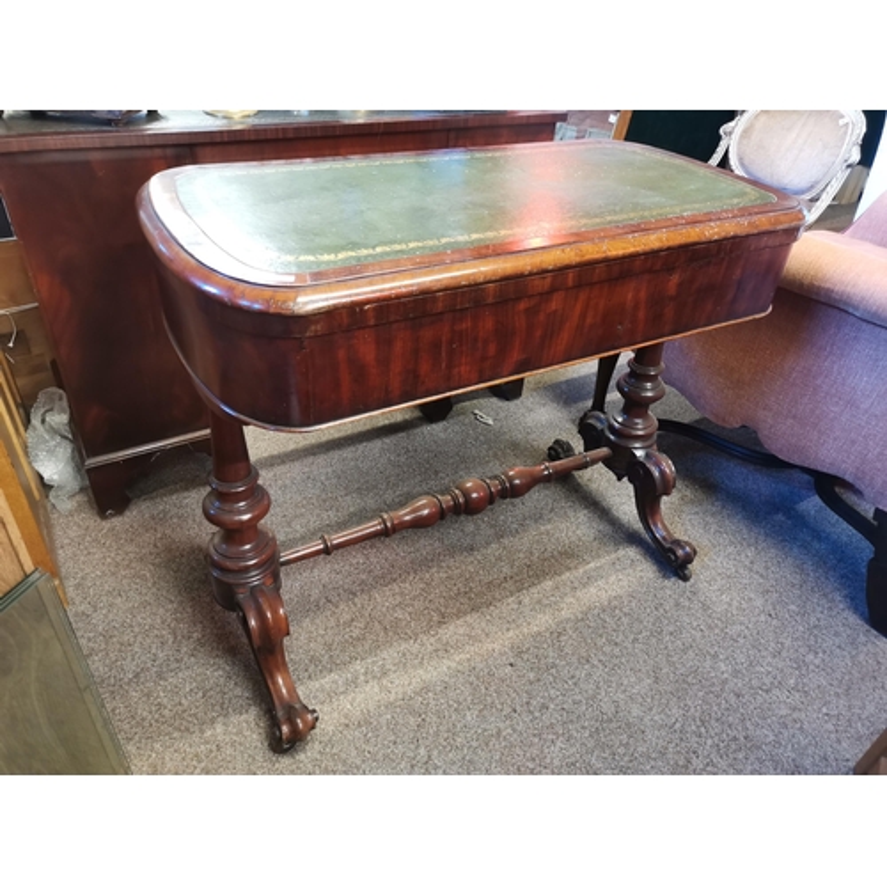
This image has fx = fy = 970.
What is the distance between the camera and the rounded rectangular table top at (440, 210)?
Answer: It's roughly 1.29 metres from the lens.
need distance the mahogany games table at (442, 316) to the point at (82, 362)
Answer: I'd say 0.80 metres.
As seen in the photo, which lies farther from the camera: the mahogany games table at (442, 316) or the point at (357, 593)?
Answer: It would be the point at (357, 593).
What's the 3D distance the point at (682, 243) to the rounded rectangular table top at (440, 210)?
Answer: Roughly 0.32 metres in a straight line.
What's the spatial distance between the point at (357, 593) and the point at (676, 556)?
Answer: About 0.59 metres apart.
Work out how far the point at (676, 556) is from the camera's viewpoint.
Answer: Somewhere near 1.77 metres.
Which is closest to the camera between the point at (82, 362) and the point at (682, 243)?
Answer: Closer: the point at (682, 243)
